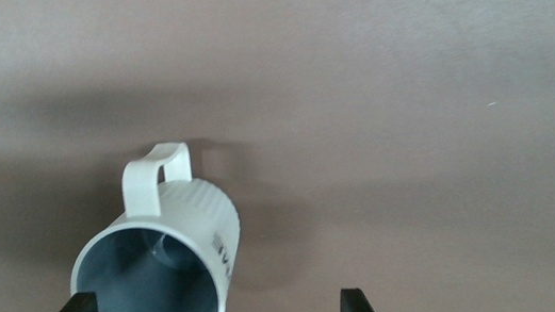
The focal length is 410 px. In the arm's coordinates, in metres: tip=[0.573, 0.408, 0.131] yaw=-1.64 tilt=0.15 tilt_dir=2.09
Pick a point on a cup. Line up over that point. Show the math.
Cup: at (167, 272)
Going straight down, the gripper lands at: (254, 194)
Error right in the image ≈ -0.059 m
Error up in the image ≈ -0.050 m
Image right, in the arm's axes = (cos(yaw), sin(yaw)) = (cos(-1.64), sin(-1.64)) = (-0.069, -0.998)
Image up, in the arm's axes = (-sin(yaw), cos(yaw)) = (0.998, -0.069)
Move = error right × image right + error up × image up = -0.059 × (-0.069, -0.998) + (-0.050) × (0.998, -0.069) = (-0.046, 0.062) m
Target = tip + move = (0.573, 0.408) + (-0.046, 0.062) = (0.527, 0.470) m
Length of the move = √((-0.046)² + 0.062²) = 0.077 m
Lined up before the move (within 0.02 m)? 0.077 ≥ 0.02, so no
